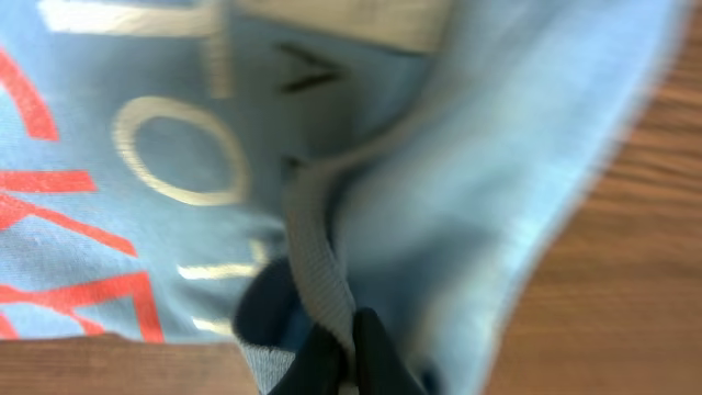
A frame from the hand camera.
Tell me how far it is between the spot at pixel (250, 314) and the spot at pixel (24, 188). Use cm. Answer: 8.1
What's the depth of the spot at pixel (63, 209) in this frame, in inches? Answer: 4.4
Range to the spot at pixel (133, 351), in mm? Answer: 157
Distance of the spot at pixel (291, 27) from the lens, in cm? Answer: 9.4
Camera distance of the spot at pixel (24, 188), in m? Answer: 0.107
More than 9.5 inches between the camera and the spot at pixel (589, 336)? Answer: No
